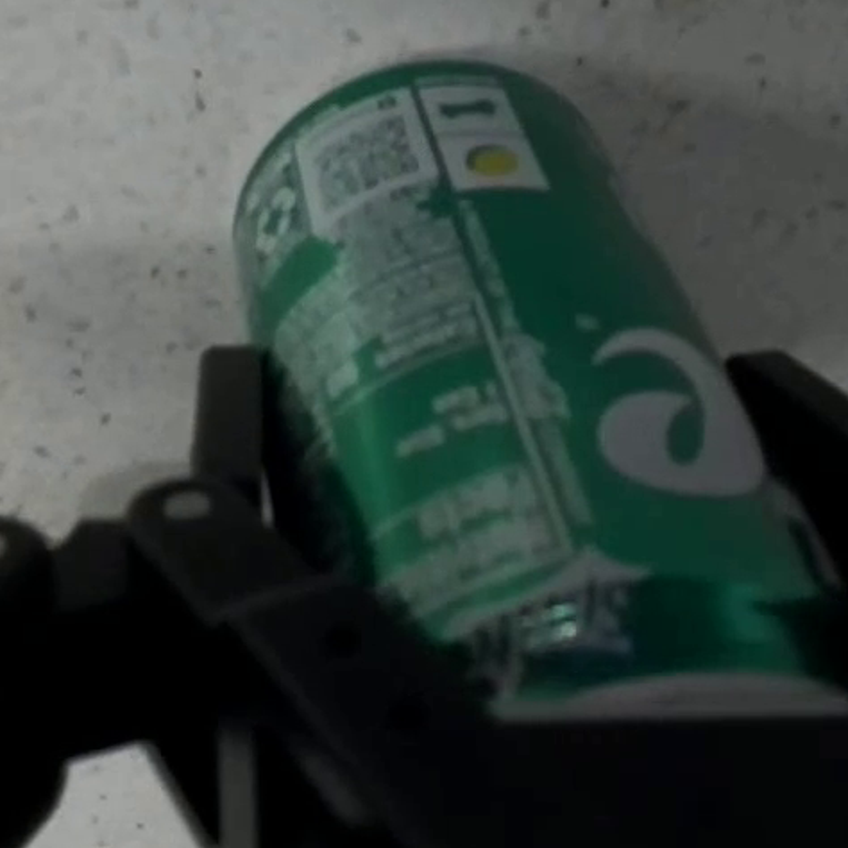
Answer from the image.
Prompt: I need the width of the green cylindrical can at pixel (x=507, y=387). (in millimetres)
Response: 50

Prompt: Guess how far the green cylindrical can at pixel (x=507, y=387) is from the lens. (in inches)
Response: 5.3

